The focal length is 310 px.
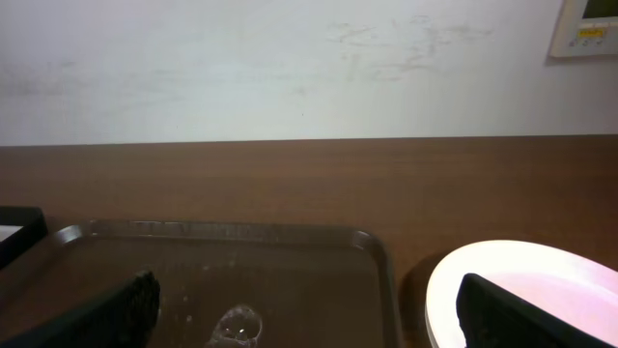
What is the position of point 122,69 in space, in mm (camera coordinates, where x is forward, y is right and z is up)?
(600, -355, 200)

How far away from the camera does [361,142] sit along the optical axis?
0.610 metres

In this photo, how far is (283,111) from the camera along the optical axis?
61.6 cm

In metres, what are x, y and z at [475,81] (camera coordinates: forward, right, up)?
(0.561, 0.305, 0.164)

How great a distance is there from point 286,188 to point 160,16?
38.0cm

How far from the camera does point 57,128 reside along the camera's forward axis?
676 millimetres

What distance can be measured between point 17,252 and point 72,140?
1.373ft

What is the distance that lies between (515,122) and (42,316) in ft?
2.458

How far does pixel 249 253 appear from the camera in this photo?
0.352 metres

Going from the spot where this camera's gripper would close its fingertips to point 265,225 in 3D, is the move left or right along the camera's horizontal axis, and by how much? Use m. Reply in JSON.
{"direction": "left", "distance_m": 0.050}

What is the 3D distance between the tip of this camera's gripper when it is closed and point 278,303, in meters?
0.217

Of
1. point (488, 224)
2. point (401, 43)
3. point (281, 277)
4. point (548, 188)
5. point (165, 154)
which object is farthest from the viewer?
point (165, 154)

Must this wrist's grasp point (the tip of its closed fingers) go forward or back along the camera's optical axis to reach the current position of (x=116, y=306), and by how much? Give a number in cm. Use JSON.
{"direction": "back", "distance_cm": 2.0}

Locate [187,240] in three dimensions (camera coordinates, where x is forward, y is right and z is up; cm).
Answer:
(38.1, -14.4, -8.2)

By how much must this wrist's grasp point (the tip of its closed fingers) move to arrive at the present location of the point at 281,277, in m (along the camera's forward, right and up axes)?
(0.224, -0.025, -0.072)

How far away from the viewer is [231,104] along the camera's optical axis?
24.32 inches

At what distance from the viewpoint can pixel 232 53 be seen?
570 millimetres

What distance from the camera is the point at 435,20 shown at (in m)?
0.519

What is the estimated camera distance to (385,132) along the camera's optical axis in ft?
2.036

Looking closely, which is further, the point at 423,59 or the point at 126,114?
the point at 126,114

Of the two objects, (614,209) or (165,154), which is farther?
(165,154)

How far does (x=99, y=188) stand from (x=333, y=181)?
0.386 meters

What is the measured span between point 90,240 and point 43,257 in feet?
0.156

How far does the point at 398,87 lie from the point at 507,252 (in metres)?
0.363

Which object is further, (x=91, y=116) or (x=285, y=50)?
(x=91, y=116)

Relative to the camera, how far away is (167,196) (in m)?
0.480

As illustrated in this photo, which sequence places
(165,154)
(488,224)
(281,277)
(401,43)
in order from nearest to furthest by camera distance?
(281,277), (488,224), (401,43), (165,154)
